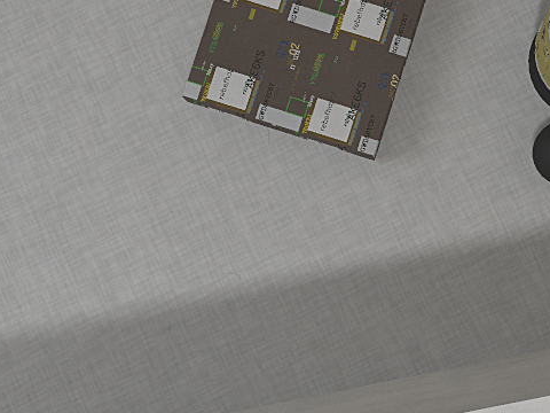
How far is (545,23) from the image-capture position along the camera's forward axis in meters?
0.80

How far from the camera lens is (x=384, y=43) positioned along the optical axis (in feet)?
2.88

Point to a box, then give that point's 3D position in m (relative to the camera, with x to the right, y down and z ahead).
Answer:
(317,20), at (0.028, -0.122, 0.884)

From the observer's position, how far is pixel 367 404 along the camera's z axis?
70.8cm

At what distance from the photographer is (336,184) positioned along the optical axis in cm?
90.0

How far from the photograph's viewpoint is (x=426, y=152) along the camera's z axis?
896 millimetres

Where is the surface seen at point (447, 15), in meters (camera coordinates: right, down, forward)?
(0.116, -0.128, 0.902)

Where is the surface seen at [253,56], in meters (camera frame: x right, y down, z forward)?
(-0.014, -0.098, 0.886)

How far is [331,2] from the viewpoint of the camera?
88.4 centimetres

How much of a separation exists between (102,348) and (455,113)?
0.28 meters

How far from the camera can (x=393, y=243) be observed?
89.4 cm

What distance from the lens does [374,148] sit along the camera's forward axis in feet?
2.87
